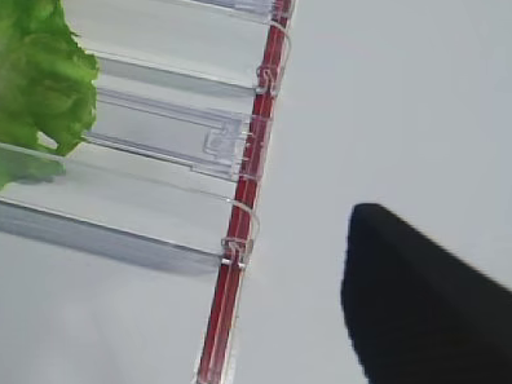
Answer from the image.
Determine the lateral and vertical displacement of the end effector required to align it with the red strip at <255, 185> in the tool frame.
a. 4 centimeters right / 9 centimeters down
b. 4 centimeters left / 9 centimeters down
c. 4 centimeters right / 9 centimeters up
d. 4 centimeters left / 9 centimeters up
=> a
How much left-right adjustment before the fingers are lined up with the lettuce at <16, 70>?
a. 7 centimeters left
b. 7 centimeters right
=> a
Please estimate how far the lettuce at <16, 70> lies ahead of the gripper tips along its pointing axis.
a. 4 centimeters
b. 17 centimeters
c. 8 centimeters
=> b
